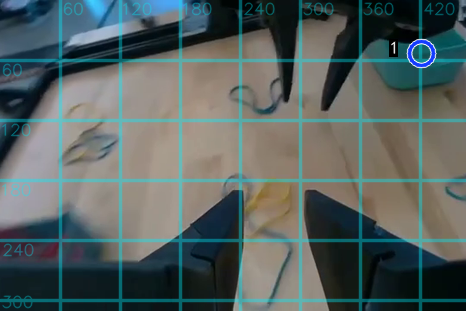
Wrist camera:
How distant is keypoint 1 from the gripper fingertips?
30 cm
